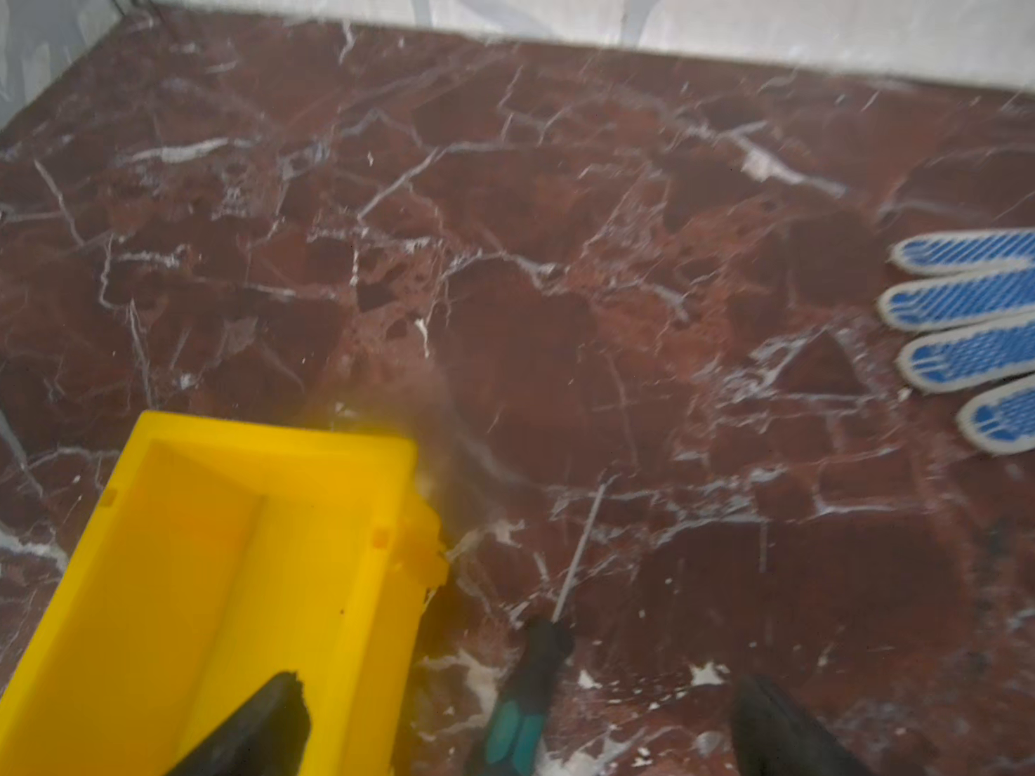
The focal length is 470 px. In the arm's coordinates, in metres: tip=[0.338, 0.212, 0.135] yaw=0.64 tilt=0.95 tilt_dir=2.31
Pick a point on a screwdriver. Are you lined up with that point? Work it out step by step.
Screwdriver: at (505, 743)
Going straight down, the gripper lands at: (561, 691)
Offset right in the image ≈ -0.020 m
Offset up in the image ≈ -0.016 m
Image right, in the arm's axes = (cos(yaw), sin(yaw)) = (cos(0.64), sin(0.64)) = (0.802, 0.597)
Image up, in the arm's axes = (-sin(yaw), cos(yaw)) = (-0.597, 0.802)
Move = offset right × image right + offset up × image up = -0.020 × (0.802, 0.597) + (-0.016) × (-0.597, 0.802) = (-0.006, -0.025) m
Target = tip + move = (0.338, 0.212) + (-0.006, -0.025) = (0.332, 0.187) m
Distance to move = √((-0.006)² + (-0.025)²) = 0.026 m
Lined up (within 0.02 m)? 0.026 ≥ 0.02, so no
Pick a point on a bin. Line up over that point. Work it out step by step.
Bin: at (205, 605)
Going straight down, the gripper lands at: (561, 691)
Offset right in the image ≈ -0.169 m
Offset up in the image ≈ 0.032 m
Image right, in the arm's axes = (cos(yaw), sin(yaw)) = (cos(0.64), sin(0.64)) = (0.802, 0.597)
Image up, in the arm's axes = (-sin(yaw), cos(yaw)) = (-0.597, 0.802)
Move = offset right × image right + offset up × image up = -0.169 × (0.802, 0.597) + 0.032 × (-0.597, 0.802) = (-0.155, -0.075) m
Target = tip + move = (0.338, 0.212) + (-0.155, -0.075) = (0.183, 0.137) m
Distance to move = √((-0.155)² + (-0.075)²) = 0.172 m
Lined up to begin with (within 0.02 m)? 0.172 ≥ 0.02, so no
